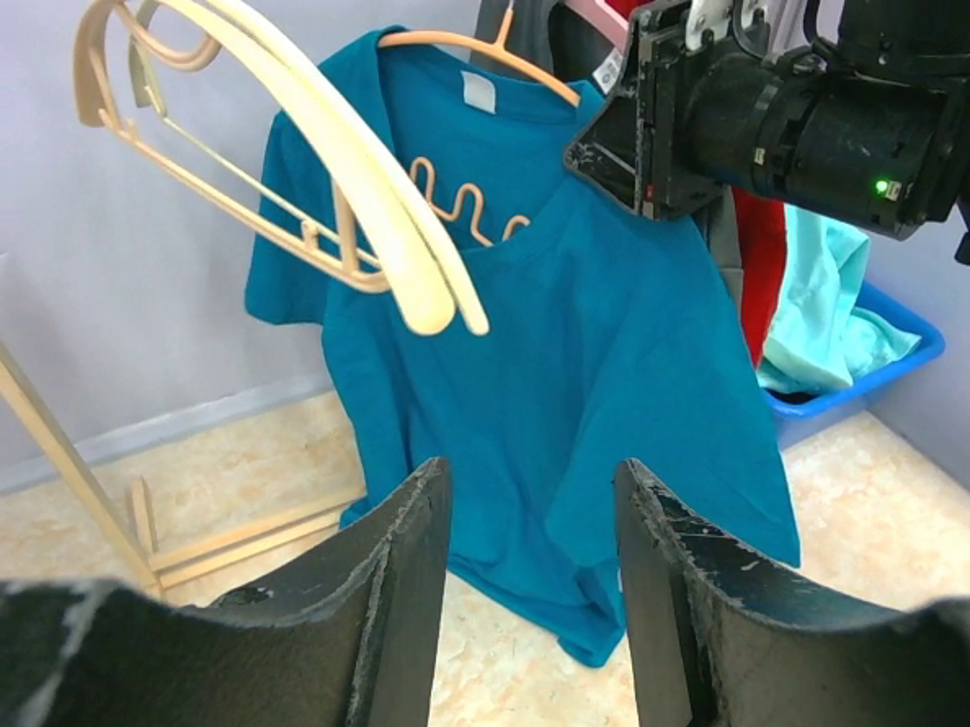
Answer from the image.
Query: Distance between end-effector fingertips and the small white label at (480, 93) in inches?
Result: About 13.0 inches straight-line.
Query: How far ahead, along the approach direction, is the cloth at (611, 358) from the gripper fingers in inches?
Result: I'd say 7.7 inches.
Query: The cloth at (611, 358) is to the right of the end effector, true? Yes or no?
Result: yes
